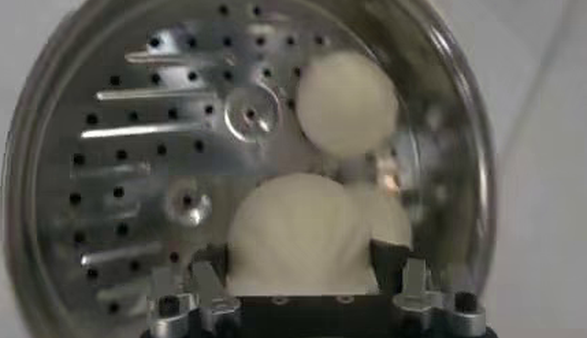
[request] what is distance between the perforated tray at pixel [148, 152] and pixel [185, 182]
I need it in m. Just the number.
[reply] 0.031
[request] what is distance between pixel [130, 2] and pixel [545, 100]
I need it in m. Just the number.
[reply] 0.593
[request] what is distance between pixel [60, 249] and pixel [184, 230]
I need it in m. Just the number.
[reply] 0.073
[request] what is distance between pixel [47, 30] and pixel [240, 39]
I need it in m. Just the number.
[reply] 0.200
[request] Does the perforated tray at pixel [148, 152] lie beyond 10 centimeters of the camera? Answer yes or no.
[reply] yes
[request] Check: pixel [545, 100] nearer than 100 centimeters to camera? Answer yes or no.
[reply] yes
